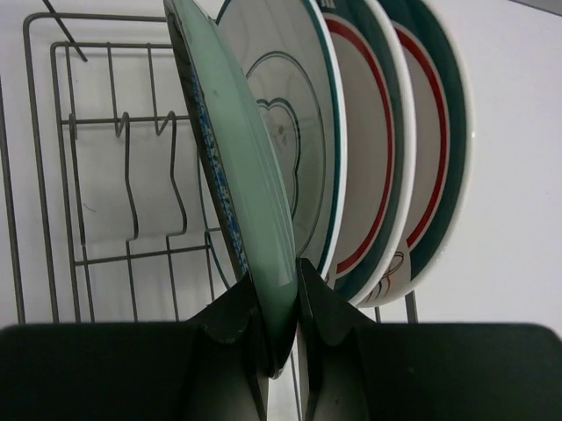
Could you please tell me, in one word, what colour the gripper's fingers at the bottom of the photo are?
Black

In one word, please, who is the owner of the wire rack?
Unknown; the photo can't show who owns it.

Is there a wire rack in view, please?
Yes, there is.

How do the rack at (132, 197) and the small teal-patterned plate at (246, 175) compare, which is closer to the camera?
The small teal-patterned plate.

